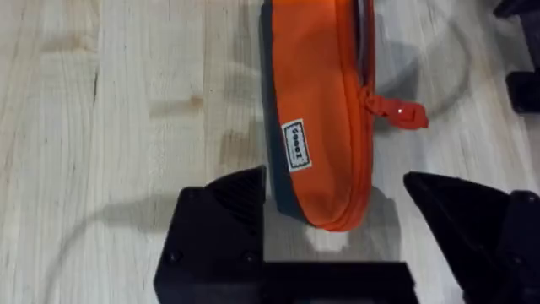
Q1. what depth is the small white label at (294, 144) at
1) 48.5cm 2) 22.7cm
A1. 2)

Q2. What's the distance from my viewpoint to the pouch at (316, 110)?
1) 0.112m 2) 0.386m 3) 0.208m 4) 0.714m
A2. 3)

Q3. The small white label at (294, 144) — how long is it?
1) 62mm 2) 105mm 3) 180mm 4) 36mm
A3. 4)

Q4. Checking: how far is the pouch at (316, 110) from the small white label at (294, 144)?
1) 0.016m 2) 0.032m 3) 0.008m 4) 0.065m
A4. 2)

